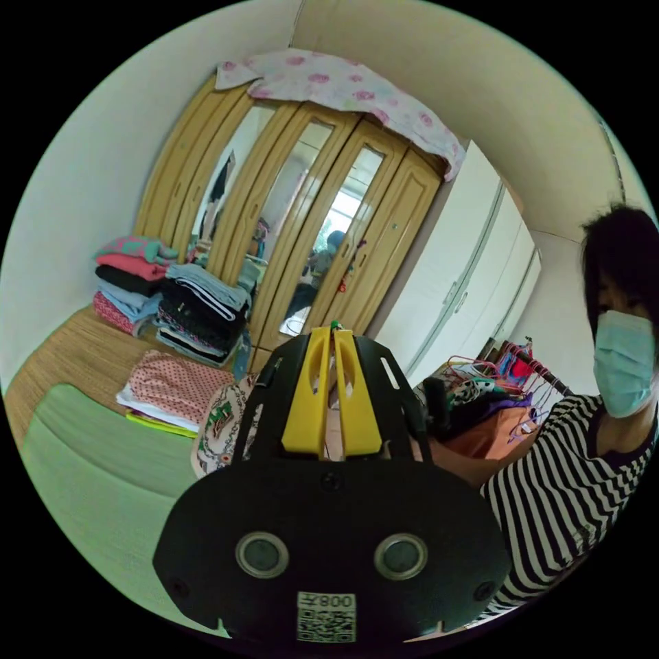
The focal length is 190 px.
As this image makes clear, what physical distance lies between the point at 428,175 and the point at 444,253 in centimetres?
82.4

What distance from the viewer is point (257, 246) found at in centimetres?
144.1

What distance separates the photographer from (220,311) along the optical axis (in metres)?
0.983

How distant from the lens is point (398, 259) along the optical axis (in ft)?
5.286

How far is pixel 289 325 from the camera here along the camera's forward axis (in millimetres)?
1658

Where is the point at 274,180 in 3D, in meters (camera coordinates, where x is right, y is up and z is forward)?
(-0.468, 1.253, 1.207)

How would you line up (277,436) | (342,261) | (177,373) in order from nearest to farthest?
(277,436)
(177,373)
(342,261)

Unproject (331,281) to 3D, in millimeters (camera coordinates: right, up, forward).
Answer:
(-5, 462, 1588)

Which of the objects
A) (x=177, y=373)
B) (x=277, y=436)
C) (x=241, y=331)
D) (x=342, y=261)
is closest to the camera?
(x=277, y=436)

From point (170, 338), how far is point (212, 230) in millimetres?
980

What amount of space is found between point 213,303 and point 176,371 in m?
0.426

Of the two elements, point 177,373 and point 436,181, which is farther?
point 436,181

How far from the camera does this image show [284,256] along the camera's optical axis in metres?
1.453

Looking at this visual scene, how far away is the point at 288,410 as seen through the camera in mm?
73

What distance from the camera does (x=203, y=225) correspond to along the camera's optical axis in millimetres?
1260

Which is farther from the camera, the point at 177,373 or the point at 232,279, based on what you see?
the point at 232,279

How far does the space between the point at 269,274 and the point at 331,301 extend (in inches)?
22.63

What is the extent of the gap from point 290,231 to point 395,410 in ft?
5.313

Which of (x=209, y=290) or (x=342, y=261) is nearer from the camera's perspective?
(x=209, y=290)

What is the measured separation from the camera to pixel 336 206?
4.571ft

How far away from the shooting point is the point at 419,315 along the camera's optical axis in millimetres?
1624

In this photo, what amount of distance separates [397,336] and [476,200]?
1643 millimetres

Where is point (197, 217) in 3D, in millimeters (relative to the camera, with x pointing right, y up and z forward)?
(-1110, 973, 1172)
